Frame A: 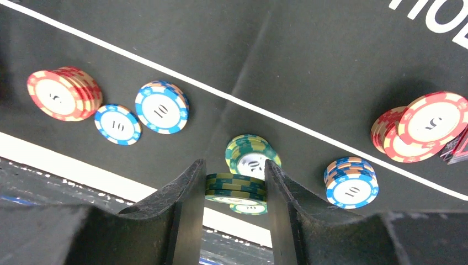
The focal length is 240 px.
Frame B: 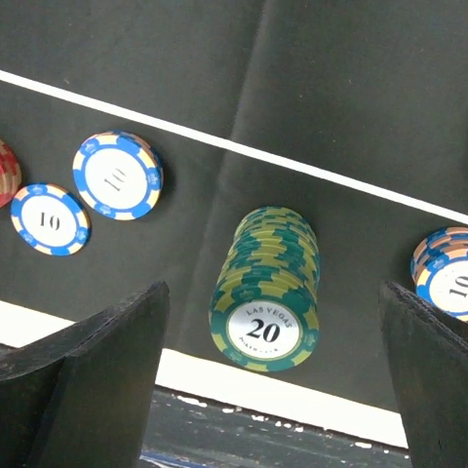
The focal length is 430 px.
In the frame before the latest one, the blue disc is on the left.
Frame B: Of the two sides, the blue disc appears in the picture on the left.
